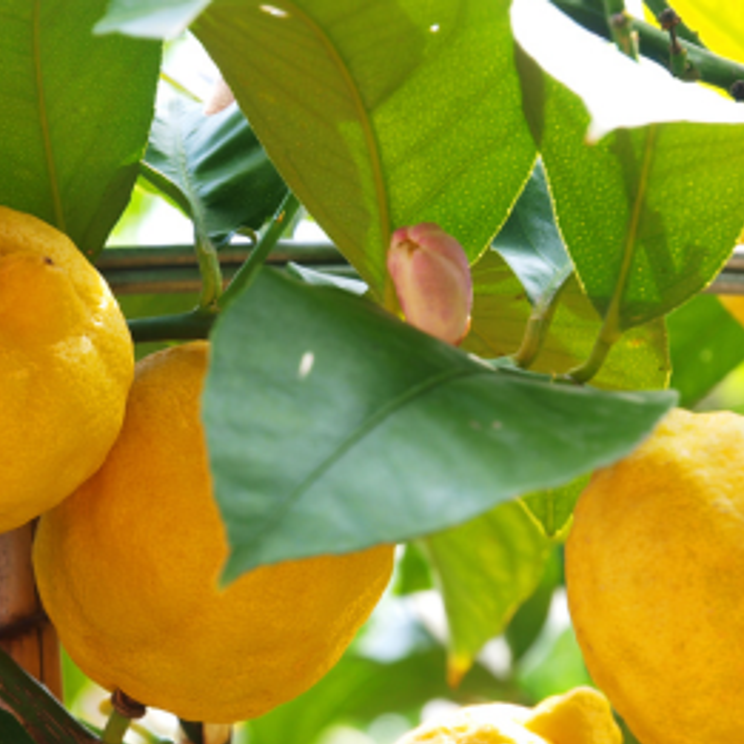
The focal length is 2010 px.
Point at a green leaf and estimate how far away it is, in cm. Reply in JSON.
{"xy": [380, 426], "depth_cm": 34.6}
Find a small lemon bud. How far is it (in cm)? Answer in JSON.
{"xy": [431, 280], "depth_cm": 41.5}
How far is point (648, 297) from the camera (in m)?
0.426
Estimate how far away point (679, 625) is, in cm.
40.6
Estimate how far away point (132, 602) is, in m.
0.430
